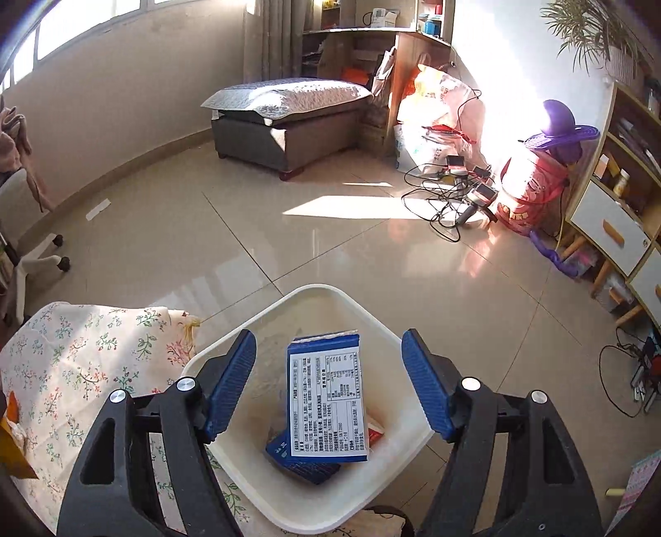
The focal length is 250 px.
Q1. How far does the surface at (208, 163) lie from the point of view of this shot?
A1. About 1175 millimeters.

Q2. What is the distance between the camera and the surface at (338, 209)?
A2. About 889 millimeters.

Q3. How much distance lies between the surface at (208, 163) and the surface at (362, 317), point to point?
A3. About 1293 millimeters.

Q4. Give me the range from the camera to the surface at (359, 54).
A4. About 1200 millimeters.

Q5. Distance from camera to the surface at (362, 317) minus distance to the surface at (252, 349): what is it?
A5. About 175 millimeters.

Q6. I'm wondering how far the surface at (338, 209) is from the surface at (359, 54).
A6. About 1228 millimeters.

